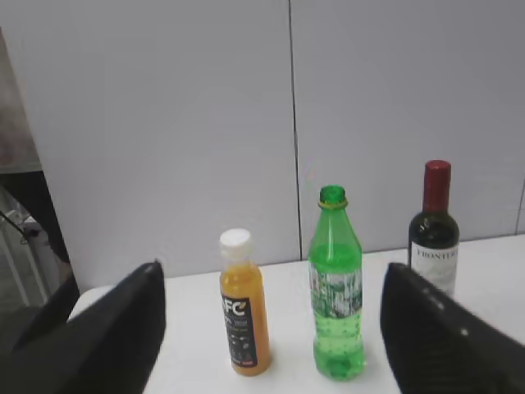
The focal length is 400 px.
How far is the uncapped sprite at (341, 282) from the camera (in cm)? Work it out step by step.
Real size ≈ 6.0 cm
Opposite edges: (309, 283), (361, 282)
Size in pixels = √((361 - 309)² + (283 - 282)²) = 52 px
Depth = focal length × real size / size in pixels = 400 × 6.0 / 52 = 46.2 cm
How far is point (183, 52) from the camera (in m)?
0.598
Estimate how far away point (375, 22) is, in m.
0.602
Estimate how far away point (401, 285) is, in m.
0.104
